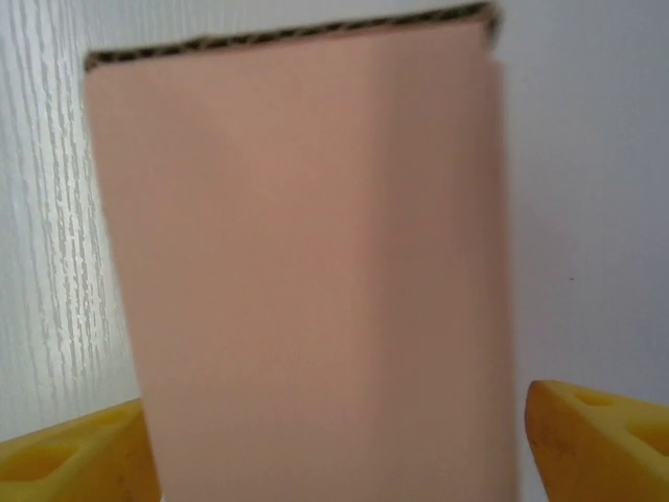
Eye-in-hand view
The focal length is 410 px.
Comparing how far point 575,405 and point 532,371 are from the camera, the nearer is point 575,405.
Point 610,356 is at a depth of 15.8 centimetres.
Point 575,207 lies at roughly 14.7 centimetres from the camera.
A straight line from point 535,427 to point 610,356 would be 9.7 centimetres long.
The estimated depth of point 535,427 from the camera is 8.7 centimetres.
